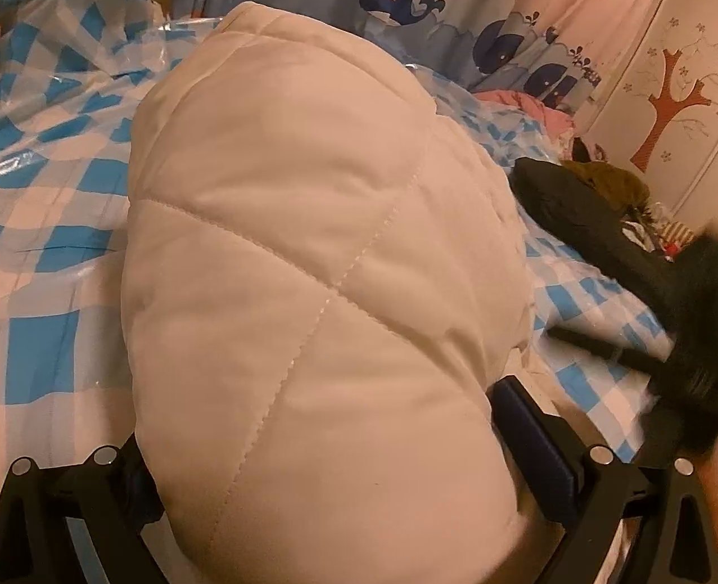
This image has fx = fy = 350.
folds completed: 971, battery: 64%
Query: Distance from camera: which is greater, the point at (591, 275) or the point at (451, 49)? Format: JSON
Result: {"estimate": "point at (451, 49)"}
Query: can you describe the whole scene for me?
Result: a puffy, cream-colored quilted item fills the middle of the view, with black gripper jaws on either side of it. it sits on a blue-and-white checked covering, with some dark and brownish fabric items piled off to the right. behind it are patterned curtains and a wall decorated with a tree.
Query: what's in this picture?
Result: a gripper's two jaws are around a bulky cream quilted item on a blue-and-white checked covering.
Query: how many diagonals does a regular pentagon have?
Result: a regular pentagon has five diagonals.
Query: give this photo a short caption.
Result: a gripper handling a padded cream bundle on a checked cover.
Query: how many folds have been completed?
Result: 971 folds have been completed.
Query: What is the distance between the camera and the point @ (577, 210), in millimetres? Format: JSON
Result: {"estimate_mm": 682}
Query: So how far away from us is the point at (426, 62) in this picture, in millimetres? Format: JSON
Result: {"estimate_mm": 946}
